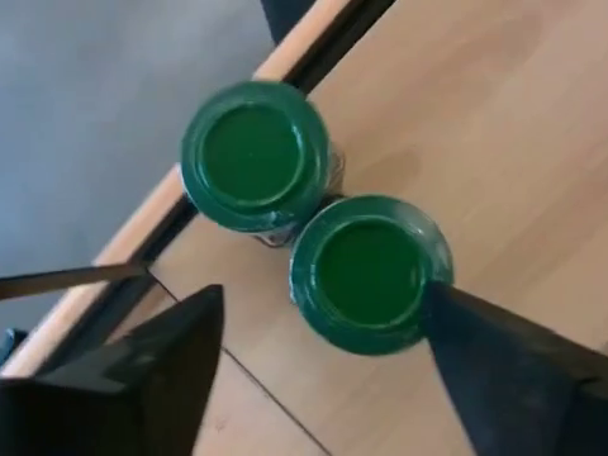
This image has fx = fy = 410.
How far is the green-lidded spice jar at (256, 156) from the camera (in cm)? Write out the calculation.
Physical size: about 4.3 cm
Opposite edges: (200, 108), (316, 208)
Apparent size = sqrt((316 - 200)^2 + (208 - 108)^2) = 153 px
Distance from the camera = focal length * physical size / apparent size = 410 * 4.3 / 153 = 11.5 cm
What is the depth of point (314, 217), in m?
0.112
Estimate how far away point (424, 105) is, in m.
0.213
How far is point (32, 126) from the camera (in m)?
1.139
